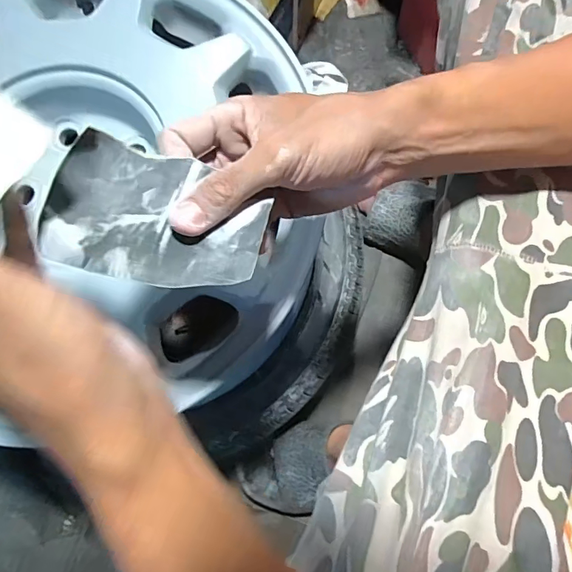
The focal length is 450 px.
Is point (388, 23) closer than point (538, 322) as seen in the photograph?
No

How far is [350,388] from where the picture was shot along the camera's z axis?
0.650 m

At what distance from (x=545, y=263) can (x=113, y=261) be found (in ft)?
0.901

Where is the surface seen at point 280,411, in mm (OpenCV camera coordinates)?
(-7, 150, 532)

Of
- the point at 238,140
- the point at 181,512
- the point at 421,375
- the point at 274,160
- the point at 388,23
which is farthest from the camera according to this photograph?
the point at 388,23

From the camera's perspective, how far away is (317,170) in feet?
0.752

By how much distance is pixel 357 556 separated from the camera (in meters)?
0.247

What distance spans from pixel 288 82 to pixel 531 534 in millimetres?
378

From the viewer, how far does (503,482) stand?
26.5cm

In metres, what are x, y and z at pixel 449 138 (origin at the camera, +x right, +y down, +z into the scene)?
(0.094, -0.085, 0.257)

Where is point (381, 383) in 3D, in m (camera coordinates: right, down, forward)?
(0.068, 0.069, 0.317)

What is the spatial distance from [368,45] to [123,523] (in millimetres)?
832

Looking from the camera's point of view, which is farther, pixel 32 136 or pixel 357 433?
pixel 32 136

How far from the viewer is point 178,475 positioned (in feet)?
0.576

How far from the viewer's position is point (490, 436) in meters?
0.262

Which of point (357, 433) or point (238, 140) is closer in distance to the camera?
point (238, 140)

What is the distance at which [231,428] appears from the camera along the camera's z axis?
518mm

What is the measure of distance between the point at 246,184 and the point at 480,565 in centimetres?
24.3

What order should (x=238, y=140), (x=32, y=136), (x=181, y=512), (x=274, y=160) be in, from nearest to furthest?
(x=181, y=512) < (x=274, y=160) < (x=238, y=140) < (x=32, y=136)

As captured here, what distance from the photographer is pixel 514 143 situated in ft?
0.879

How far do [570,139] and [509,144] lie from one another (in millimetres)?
42

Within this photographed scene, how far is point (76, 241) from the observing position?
0.698ft

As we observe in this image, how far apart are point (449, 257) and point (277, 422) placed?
32.2 cm
